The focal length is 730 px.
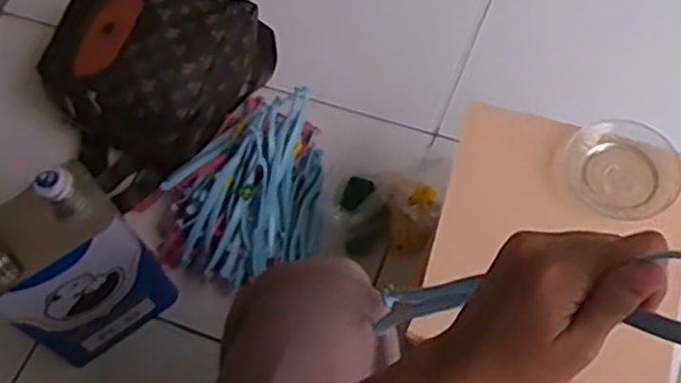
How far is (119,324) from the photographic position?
35.91 inches

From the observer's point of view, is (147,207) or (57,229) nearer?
(57,229)

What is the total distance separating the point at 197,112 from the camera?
98.8cm

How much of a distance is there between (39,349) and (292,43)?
0.587 m

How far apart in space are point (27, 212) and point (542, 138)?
0.553m

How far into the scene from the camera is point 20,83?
4.040 ft

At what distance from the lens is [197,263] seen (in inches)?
37.26

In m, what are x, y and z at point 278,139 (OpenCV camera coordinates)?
(-0.080, -0.066, 0.932)

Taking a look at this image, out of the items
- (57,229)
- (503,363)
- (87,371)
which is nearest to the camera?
(503,363)

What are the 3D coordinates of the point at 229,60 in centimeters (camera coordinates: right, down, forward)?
(-15.3, -17.9, 100.7)

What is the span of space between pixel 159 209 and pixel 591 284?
80.6 cm

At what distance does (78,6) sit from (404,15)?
50.8cm

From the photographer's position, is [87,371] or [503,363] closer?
[503,363]

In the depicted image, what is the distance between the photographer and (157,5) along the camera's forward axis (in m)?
0.989

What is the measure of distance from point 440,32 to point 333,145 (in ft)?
0.975

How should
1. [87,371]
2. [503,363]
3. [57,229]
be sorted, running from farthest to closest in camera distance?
[87,371] > [57,229] > [503,363]

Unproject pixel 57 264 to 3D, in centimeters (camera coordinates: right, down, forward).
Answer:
(-29.4, 7.6, 75.9)

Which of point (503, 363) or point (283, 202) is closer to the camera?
point (503, 363)

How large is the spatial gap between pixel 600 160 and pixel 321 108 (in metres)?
0.442

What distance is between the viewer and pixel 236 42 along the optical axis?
1020 mm

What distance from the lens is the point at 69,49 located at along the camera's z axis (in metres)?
1.012

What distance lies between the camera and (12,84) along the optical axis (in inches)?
48.01

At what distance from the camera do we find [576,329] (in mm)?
296
